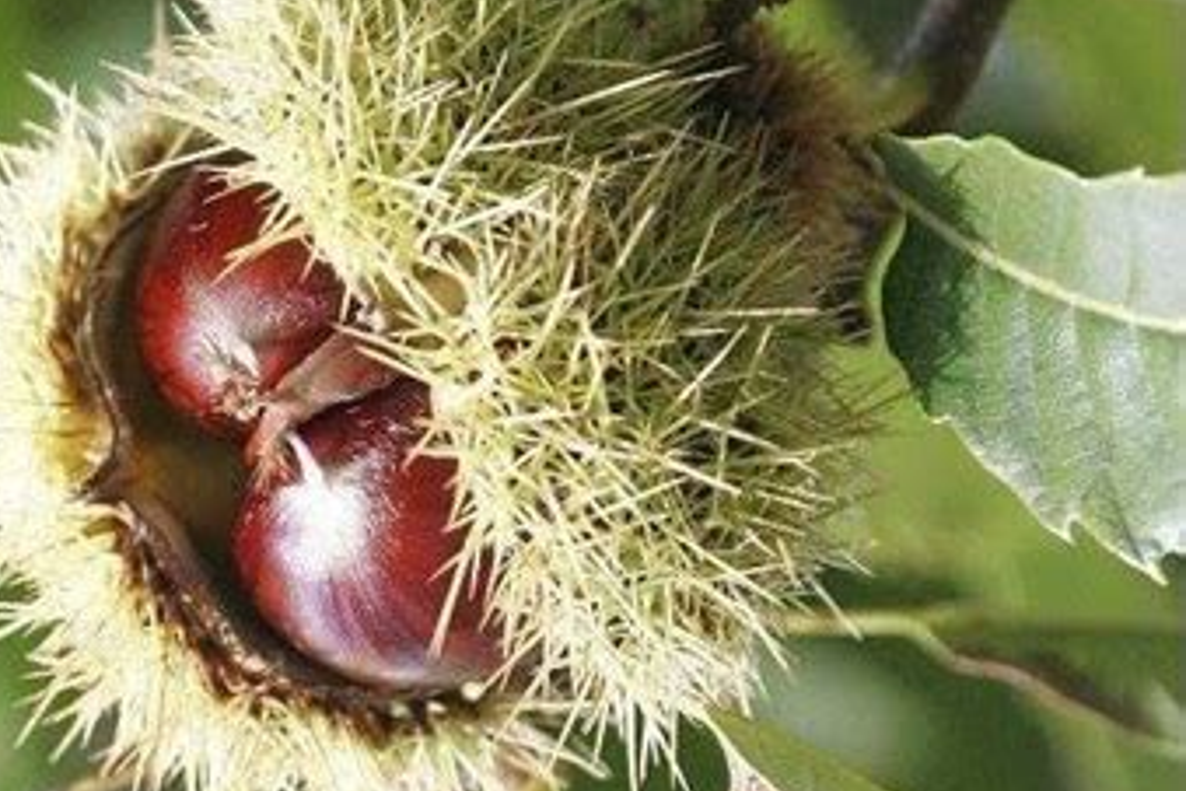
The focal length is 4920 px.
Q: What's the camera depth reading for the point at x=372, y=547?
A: Approx. 362 mm
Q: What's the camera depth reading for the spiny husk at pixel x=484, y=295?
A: Approx. 351 mm
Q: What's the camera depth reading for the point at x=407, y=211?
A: Approx. 355 mm
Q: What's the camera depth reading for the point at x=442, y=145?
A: Approx. 356 mm
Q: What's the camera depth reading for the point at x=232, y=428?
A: Approx. 376 mm
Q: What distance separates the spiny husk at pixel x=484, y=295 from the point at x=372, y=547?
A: Approx. 23 mm
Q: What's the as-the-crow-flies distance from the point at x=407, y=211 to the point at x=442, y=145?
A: Approx. 5 mm
